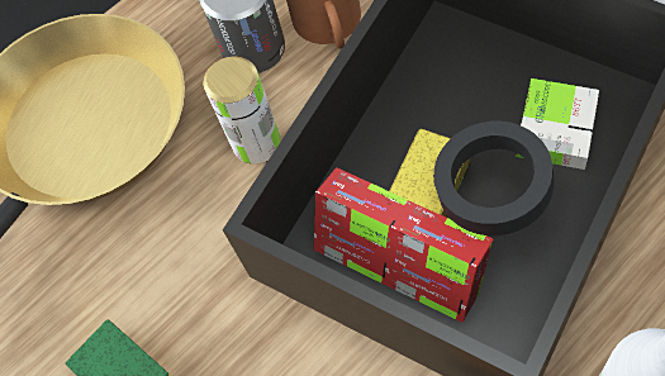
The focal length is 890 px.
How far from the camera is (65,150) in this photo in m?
1.001

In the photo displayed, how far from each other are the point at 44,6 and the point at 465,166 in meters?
1.359

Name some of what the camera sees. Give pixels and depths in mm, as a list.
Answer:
- can (242, 109): 865 mm

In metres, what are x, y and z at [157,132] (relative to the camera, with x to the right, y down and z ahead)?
(-0.192, -0.062, 0.996)

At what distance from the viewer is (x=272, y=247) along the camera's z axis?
0.791m

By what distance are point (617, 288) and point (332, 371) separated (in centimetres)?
28.7

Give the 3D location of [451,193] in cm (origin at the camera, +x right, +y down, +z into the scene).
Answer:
(10.8, 0.5, 80.4)

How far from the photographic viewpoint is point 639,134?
79.4cm

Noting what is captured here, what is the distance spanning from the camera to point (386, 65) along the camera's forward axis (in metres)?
0.976

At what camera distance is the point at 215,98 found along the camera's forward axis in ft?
2.799

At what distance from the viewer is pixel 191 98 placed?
1.016 m

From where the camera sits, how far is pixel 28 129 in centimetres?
101.9

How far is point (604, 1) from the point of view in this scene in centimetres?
87.6
